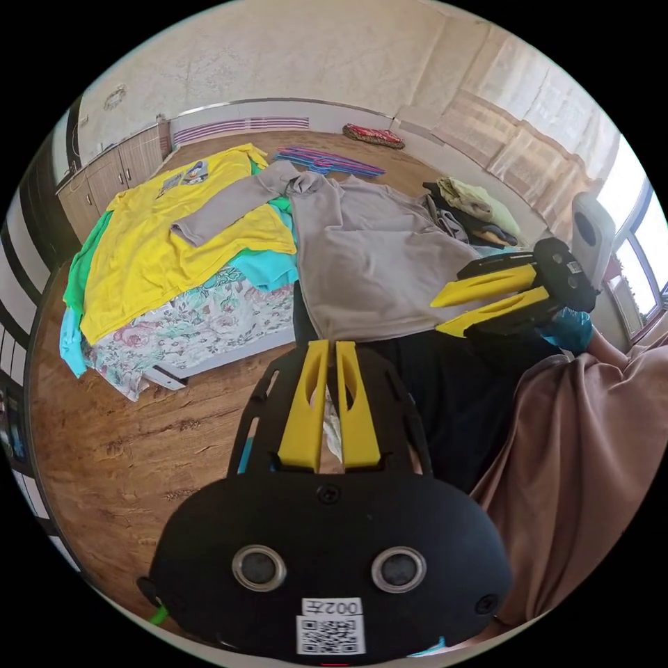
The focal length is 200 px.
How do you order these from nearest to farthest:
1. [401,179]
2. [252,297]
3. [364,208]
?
[252,297]
[364,208]
[401,179]

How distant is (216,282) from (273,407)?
1.068ft

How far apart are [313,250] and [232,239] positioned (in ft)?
0.483

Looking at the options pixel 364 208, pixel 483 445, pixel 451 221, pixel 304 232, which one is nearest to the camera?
pixel 483 445

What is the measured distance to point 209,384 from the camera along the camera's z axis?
0.693 metres

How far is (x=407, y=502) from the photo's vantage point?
4.2 centimetres

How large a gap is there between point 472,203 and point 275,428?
28.76 inches

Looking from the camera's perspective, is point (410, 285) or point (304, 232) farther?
point (304, 232)

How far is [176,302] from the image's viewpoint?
29.4 cm

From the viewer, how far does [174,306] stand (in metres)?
0.298

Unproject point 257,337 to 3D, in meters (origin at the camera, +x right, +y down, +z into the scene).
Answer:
(-0.224, -0.006, 0.530)

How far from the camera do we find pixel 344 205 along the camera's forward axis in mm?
433

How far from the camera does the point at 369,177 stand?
0.656 m

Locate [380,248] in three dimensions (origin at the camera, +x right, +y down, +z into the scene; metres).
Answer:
(0.082, -0.171, 0.340)

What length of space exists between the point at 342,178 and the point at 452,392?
775 mm

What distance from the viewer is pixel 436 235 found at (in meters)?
0.385

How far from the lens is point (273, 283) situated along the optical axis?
30.8 centimetres

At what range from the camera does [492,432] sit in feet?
0.461

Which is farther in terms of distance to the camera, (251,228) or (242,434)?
(251,228)

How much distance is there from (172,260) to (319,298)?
0.935 feet

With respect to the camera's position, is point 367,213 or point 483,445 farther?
point 367,213

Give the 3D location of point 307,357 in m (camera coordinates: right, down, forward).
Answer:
(-0.016, 0.010, 0.104)

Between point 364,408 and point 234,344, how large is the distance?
0.516 metres
